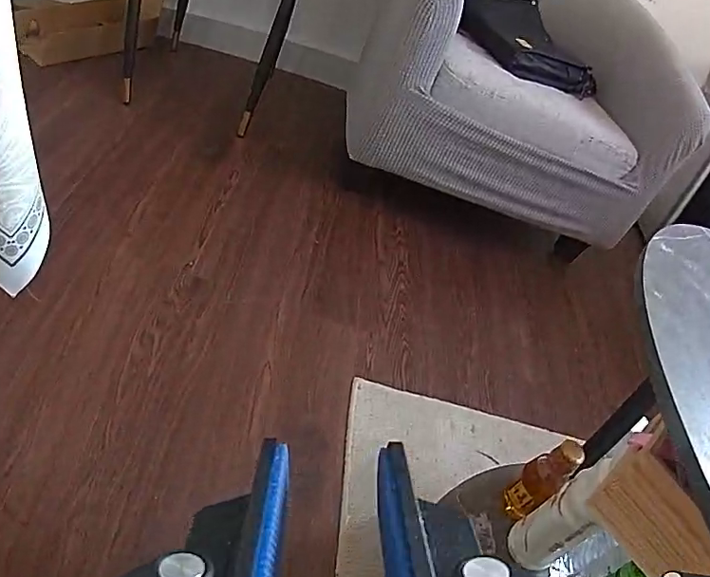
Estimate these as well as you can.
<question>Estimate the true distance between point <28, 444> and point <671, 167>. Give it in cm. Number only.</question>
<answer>127</answer>
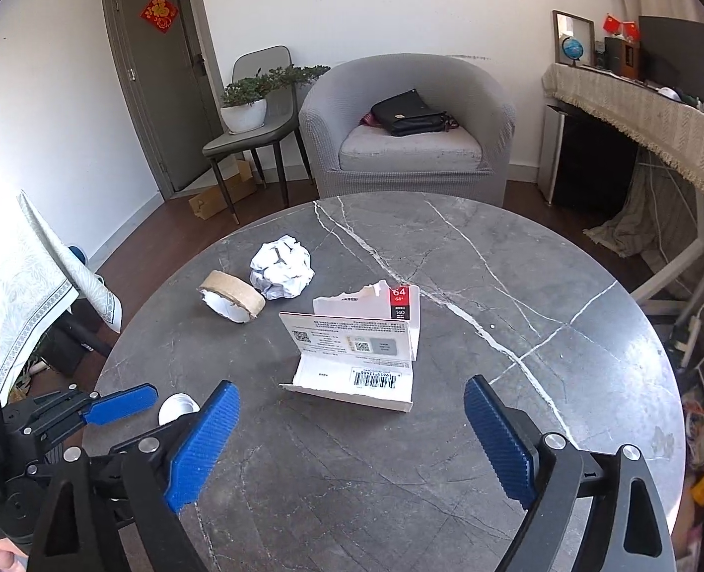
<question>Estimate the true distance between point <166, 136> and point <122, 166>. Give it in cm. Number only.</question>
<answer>45</answer>
